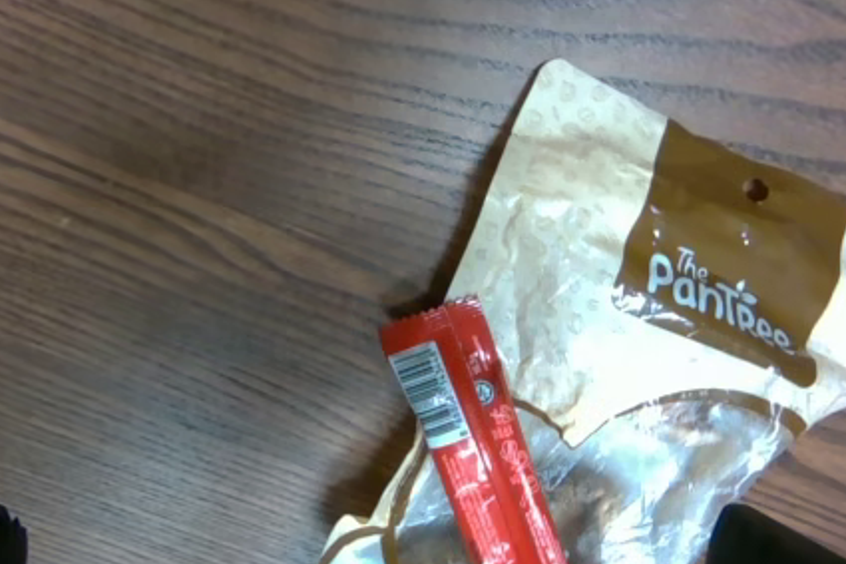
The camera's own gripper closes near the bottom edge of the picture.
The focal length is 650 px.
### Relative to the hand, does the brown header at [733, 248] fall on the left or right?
The brown header at [733, 248]? right.

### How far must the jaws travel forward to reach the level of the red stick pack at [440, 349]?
10.5 cm forward.

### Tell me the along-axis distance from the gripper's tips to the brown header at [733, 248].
11.2 cm more.

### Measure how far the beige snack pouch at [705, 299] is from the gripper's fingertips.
Approximately 14.8 cm.

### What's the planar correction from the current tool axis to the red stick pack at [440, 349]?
It's 2.8 cm to the right and 2.7 cm down.

